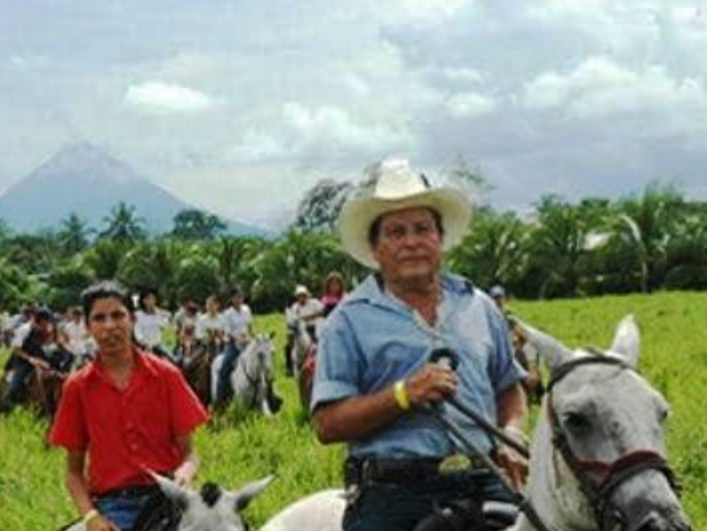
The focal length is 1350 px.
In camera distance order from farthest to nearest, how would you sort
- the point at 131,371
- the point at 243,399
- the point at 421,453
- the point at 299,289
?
the point at 299,289
the point at 243,399
the point at 131,371
the point at 421,453

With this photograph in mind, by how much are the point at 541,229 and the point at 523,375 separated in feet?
167

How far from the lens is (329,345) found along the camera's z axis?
425 centimetres

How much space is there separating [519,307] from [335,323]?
41043 millimetres

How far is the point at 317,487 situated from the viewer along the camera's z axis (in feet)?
33.3

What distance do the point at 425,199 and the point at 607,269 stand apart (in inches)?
1967

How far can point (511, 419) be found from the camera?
4360 millimetres

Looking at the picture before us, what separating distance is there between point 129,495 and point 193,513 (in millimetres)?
488

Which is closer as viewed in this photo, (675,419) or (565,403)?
(565,403)

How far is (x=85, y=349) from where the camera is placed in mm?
18985

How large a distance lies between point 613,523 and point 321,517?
1904 millimetres

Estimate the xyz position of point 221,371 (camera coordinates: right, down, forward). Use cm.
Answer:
(-184, 148, 1882)

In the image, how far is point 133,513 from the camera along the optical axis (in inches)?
222

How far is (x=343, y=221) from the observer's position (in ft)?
14.3

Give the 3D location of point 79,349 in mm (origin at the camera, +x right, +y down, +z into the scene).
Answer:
(-3932, 1204, 19195)

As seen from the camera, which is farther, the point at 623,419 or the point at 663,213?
the point at 663,213

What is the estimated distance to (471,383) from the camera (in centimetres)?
423

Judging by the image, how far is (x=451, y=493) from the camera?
410cm

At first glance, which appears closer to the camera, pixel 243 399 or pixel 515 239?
pixel 243 399

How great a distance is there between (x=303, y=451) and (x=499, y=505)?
8.01 meters

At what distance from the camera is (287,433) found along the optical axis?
14.0m

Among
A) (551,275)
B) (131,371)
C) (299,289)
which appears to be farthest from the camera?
(551,275)

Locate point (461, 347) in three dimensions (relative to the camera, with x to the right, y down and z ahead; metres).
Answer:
(0.33, 0.26, 4.23)
